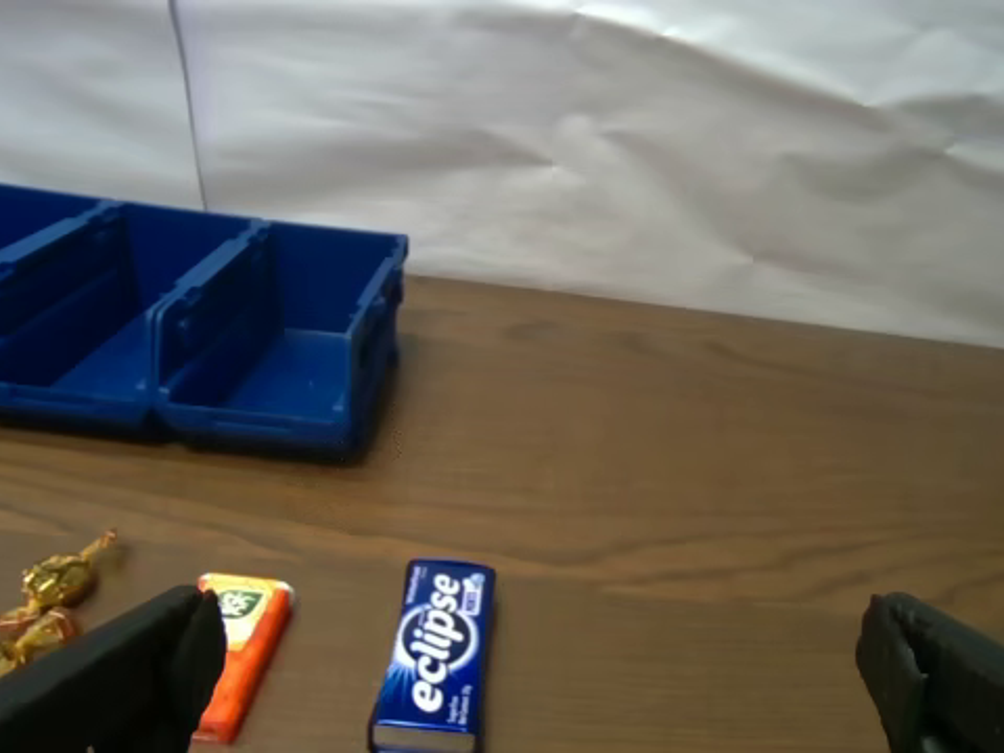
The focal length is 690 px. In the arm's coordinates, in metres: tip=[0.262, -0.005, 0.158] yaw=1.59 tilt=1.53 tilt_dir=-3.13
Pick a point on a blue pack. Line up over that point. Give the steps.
Blue pack: at (429, 703)
Spot straight below the gripper: below the image
Offset right in the image ≈ -0.025 m
Offset up in the image ≈ 0.079 m
Image right, in the arm's axes = (cos(yaw), sin(yaw)) = (cos(1.59), sin(1.59)) = (-0.019, 1.000)
Image up, in the arm's axes = (-sin(yaw), cos(yaw)) = (-1.000, -0.019)
Move = offset right × image right + offset up × image up = -0.025 × (-0.019, 1.000) + 0.079 × (-1.000, -0.019) = (-0.079, -0.027) m
Goal = tip + move = (0.262, -0.005) + (-0.079, -0.027) = (0.183, -0.032) m
Distance to move = √((-0.079)² + (-0.027)²) = 0.083 m
Lined up already (within 0.02 m)? 0.083 ≥ 0.02, so no
